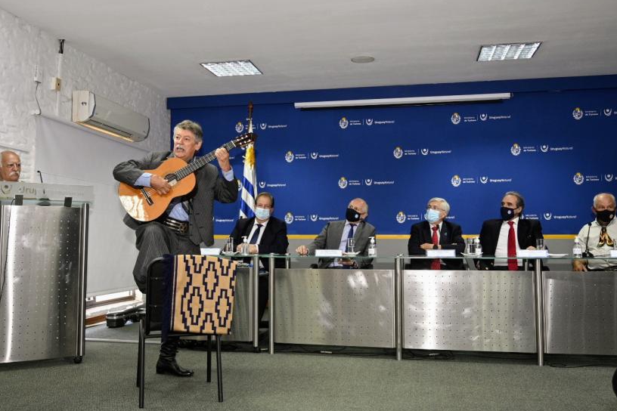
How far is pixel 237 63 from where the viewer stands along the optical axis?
6624 mm

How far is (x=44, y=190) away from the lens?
405 centimetres

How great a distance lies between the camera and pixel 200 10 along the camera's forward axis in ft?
16.6

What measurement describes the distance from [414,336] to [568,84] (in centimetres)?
446

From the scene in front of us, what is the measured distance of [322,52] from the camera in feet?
20.3

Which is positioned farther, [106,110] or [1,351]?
[106,110]

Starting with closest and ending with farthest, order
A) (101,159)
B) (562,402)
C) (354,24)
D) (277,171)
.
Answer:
(562,402) → (354,24) → (101,159) → (277,171)

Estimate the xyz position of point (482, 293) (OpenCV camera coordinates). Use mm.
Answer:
(1330, 672, 4325)

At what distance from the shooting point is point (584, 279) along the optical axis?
4.20 meters

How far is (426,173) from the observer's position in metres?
7.43

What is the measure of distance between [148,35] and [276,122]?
258 centimetres

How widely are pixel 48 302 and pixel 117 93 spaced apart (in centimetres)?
357

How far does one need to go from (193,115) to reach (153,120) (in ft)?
2.10

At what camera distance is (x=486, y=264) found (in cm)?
490

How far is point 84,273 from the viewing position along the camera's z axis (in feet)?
13.7

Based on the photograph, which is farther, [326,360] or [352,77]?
[352,77]

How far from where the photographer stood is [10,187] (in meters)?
3.97

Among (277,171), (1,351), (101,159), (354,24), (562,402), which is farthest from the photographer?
(277,171)

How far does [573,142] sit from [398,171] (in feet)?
7.23

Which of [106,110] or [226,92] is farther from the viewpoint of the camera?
[226,92]

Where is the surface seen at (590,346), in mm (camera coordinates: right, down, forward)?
(2068, 1033, 4150)

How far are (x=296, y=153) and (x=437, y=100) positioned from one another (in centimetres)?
201

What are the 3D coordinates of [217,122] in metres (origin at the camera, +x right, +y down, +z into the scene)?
(-1.29, -1.18, 8.03)
